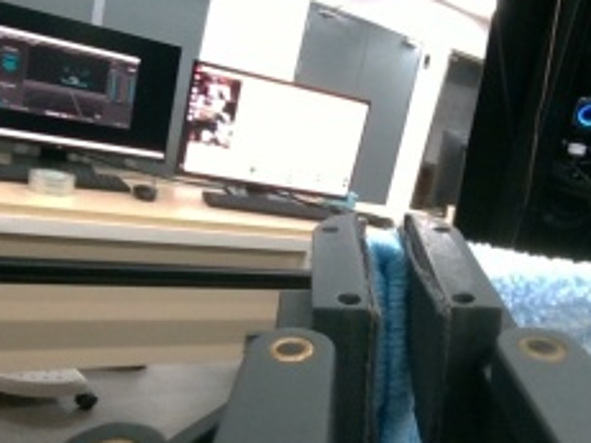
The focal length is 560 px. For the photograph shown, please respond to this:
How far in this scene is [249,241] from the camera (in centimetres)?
150.0

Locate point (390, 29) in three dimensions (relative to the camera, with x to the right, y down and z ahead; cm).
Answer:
(89.2, -179.7, 519.1)

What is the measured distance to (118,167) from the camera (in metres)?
1.786

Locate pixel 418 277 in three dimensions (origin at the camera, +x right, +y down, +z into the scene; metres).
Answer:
(0.017, 0.008, 0.077)

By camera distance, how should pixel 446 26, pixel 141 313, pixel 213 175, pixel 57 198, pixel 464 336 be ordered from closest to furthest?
pixel 464 336, pixel 57 198, pixel 141 313, pixel 213 175, pixel 446 26

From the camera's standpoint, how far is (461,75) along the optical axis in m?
5.742

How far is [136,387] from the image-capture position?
6.477ft

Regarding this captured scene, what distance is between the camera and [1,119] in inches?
60.33

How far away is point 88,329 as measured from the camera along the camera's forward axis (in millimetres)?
1401

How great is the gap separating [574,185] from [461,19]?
460.3 centimetres

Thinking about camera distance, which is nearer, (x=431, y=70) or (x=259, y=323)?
(x=259, y=323)

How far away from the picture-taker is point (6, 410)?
169.8cm

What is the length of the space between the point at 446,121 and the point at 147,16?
4495 mm

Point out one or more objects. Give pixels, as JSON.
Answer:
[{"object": "wooden desk", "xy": [101, 257]}]

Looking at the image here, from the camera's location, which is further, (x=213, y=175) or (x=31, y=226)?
(x=213, y=175)

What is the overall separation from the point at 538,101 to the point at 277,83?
793 millimetres

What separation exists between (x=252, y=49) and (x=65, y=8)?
3000mm

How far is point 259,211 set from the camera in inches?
67.34
